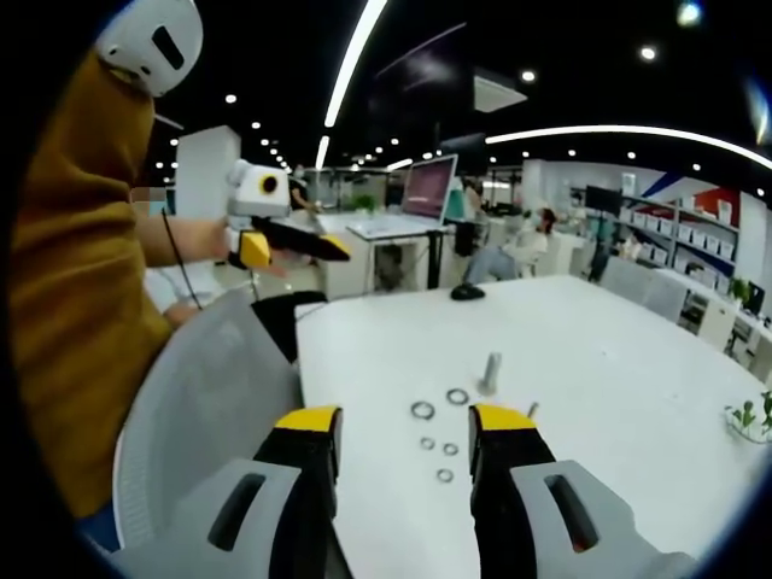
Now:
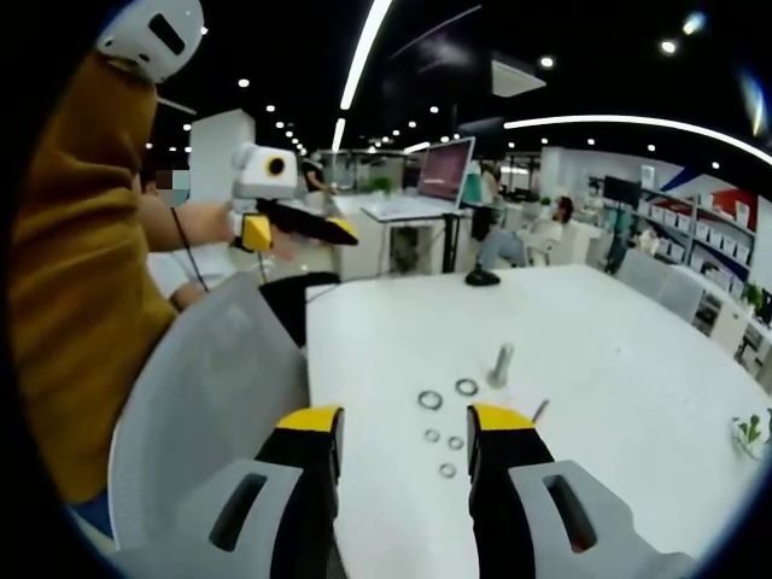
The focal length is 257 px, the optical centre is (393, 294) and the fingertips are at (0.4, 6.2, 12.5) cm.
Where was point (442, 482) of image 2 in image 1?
[439, 487]
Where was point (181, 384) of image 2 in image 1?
[178, 399]
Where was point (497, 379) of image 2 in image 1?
[487, 387]
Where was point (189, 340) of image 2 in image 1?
[187, 356]
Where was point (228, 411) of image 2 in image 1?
[223, 427]
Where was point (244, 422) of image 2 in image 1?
[240, 436]
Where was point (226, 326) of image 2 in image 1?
[219, 343]
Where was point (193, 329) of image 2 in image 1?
[190, 345]
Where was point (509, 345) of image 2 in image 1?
[497, 354]
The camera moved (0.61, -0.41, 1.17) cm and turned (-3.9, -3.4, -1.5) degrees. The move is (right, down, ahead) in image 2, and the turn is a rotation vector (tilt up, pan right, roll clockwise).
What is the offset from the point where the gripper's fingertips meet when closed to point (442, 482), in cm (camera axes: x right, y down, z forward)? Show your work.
Same point in image 1: (439, 487)
Lens distortion: too large to triangulate
Depth by eye ≈ 20.9 cm
Right of the camera ≈ 5.0 cm
Down from the camera ≈ 19.3 cm
Offset = (right, down, depth) − fingertips = (5.0, 19.3, 20.9) − (0.4, 6.2, 12.5) = (4.6, 13.1, 8.4) cm
Between the fingers? no
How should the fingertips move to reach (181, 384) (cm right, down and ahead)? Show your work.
Same point in image 1: (178, 399)
Lens distortion: too large to triangulate
Depth by eye ≈ 17.2 cm
Right of the camera ≈ -20.4 cm
Down from the camera ≈ 8.6 cm
Offset = (right, down, depth) − fingertips = (-20.4, 8.6, 17.2) − (0.4, 6.2, 12.5) = (-20.8, 2.4, 4.7) cm
Between the fingers? no
